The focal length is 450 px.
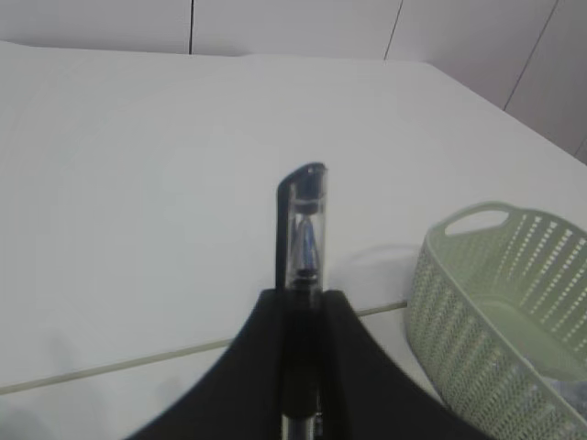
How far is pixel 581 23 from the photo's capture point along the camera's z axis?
102.2cm

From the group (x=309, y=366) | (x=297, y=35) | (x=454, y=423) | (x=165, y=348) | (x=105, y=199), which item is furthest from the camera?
(x=297, y=35)

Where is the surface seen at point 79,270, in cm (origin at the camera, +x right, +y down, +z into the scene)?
(-16.2, 5.0, 34.4)

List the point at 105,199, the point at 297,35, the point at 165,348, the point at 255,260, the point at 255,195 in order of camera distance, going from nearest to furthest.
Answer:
the point at 165,348
the point at 255,260
the point at 105,199
the point at 255,195
the point at 297,35

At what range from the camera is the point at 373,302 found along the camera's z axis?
37.1 centimetres

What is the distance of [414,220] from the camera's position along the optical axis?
0.48m

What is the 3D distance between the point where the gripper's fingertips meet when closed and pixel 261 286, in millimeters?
248

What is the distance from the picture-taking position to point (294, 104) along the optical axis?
2.200 ft

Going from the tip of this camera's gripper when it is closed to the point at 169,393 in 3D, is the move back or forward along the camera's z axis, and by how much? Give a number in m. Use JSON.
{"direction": "forward", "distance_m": 0.156}

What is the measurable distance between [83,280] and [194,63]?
48.3 cm

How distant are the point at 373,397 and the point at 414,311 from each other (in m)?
0.26

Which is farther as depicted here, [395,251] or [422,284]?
[395,251]

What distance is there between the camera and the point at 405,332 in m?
0.34

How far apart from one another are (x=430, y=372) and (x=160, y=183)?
11.85 inches

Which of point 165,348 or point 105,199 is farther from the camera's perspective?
point 105,199

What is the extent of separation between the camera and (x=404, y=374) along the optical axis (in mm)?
80

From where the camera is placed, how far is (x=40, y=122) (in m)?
0.50

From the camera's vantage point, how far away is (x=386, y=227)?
0.46 meters

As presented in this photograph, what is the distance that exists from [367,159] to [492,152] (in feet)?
0.70

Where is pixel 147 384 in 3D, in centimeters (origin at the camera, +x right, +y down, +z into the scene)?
(-9.0, 11.0, 27.8)

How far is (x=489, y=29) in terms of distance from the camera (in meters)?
0.95

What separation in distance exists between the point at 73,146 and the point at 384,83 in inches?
21.35

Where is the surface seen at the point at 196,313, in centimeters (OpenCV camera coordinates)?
(-7.1, 8.0, 33.0)

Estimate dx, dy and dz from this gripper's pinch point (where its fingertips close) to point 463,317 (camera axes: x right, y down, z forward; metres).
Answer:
(0.098, 0.035, 0.147)

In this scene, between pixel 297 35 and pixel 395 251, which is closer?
pixel 395 251

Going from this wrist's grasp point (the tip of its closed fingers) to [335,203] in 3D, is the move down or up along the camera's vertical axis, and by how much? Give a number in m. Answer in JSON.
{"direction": "up", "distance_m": 0.033}

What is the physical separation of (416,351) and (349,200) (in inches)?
8.02
